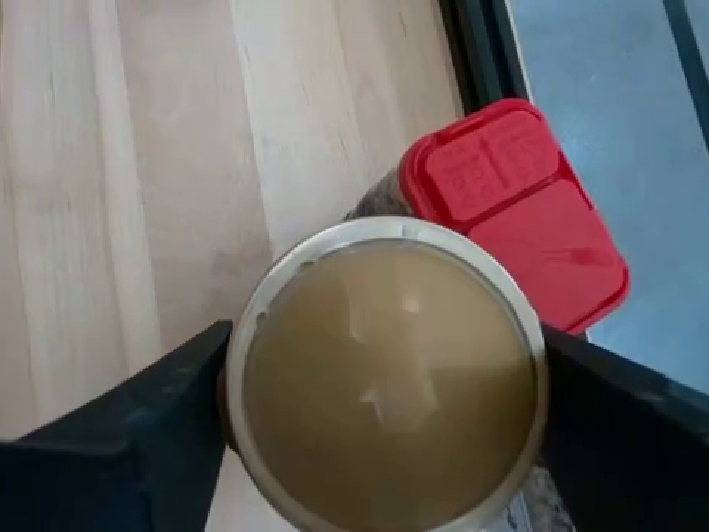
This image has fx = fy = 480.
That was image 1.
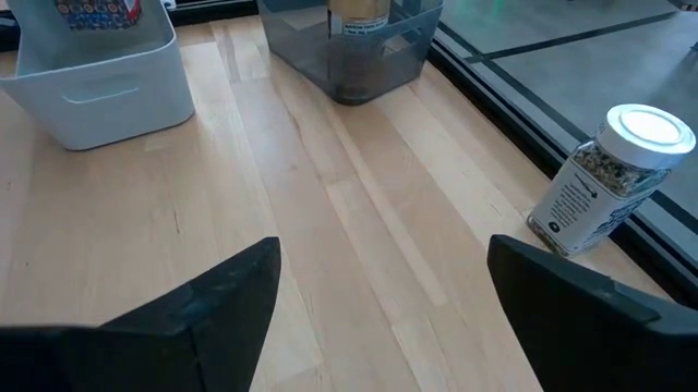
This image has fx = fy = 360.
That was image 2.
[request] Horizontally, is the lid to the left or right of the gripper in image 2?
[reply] right
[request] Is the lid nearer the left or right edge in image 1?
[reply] left
